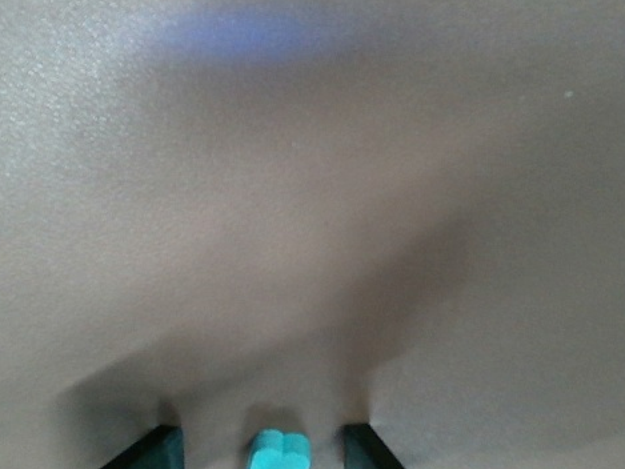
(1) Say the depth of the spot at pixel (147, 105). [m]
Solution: about 0.117 m
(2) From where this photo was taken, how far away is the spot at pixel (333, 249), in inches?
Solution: about 5.1 in
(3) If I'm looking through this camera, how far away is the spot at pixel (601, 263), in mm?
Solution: about 134 mm
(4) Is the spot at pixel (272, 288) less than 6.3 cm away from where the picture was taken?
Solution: no
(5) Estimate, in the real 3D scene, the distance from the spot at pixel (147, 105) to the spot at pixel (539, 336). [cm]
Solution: about 11.6 cm
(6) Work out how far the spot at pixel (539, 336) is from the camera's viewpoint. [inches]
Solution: about 5.5 in
